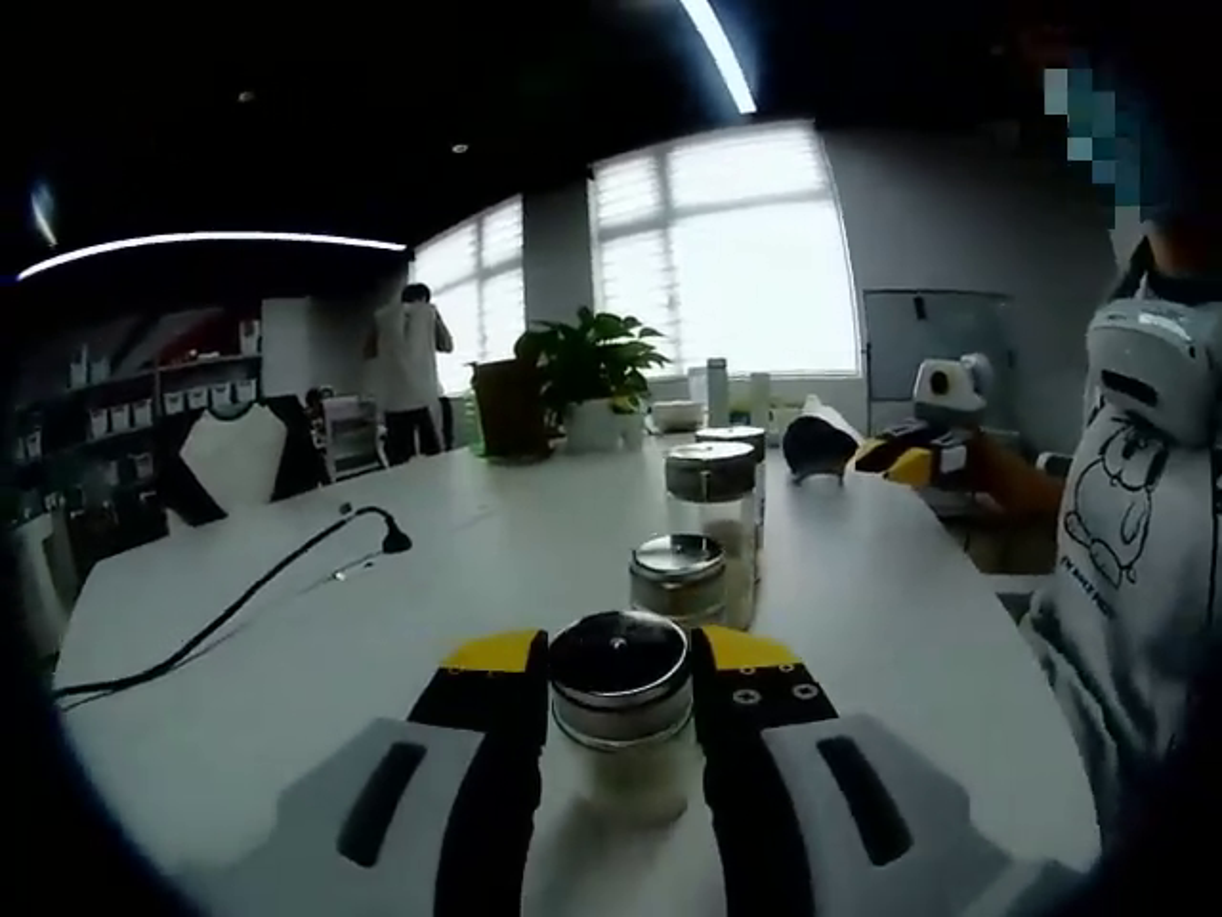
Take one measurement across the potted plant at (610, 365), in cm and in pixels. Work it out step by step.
True size ≈ 31.7 cm
Endpoints: (542, 403), (652, 343)
Size in the image = √((652 − 542)² + (403 − 343)²) = 125 px
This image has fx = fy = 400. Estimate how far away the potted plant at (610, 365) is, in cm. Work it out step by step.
Depth = focal length × true size / size in the image = 400 × 31.7 / 125 = 101.4 cm
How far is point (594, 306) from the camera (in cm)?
275.7
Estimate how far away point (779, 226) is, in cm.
210.7
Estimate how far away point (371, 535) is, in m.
0.465
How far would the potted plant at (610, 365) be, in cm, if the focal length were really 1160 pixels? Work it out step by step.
Depth = focal length × true size / size in the image = 1160 × 31.7 / 125 = 294.2 cm
